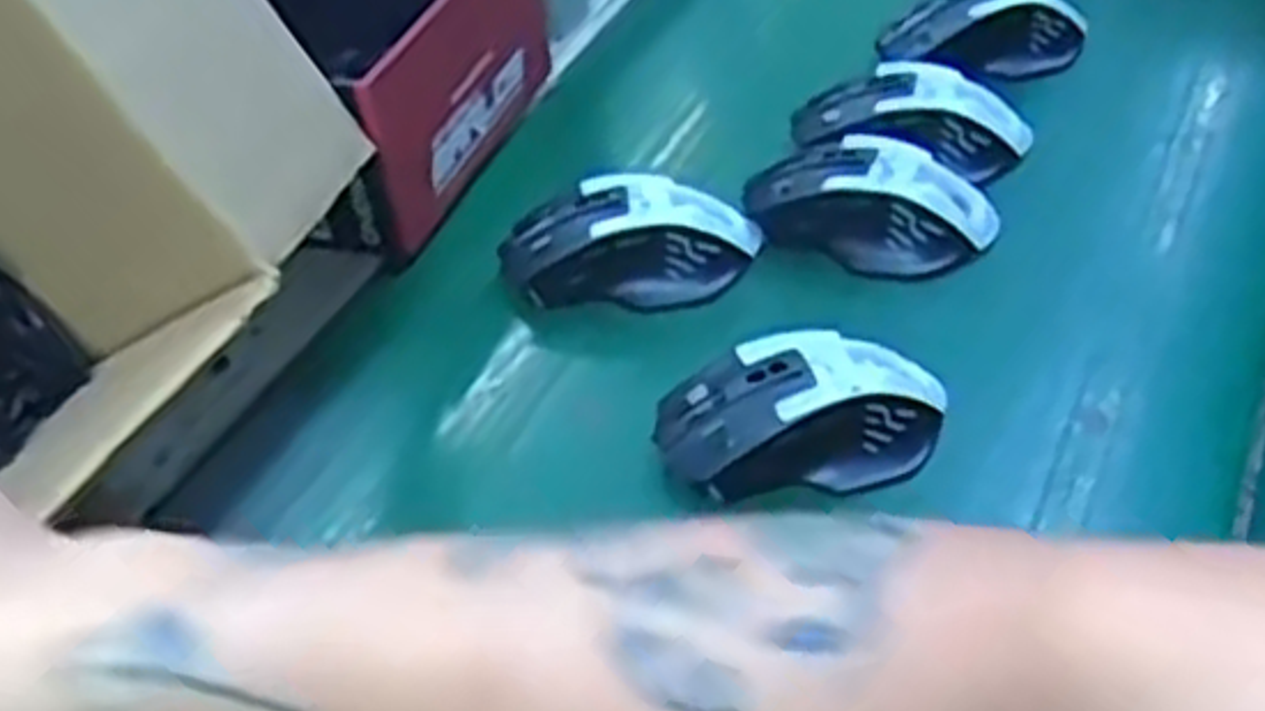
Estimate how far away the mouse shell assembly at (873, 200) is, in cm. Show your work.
Endpoints: (767, 166), (990, 248)
Physical span ≈ 11.0 cm
Span in pixels = √((990 − 767)² + (248 − 166)²) = 238 px
Focal length ≈ 1410 px
Distance = focal length × physical span ÷ span in pixels = 1410 × 11.0 ÷ 238 = 65.2 cm
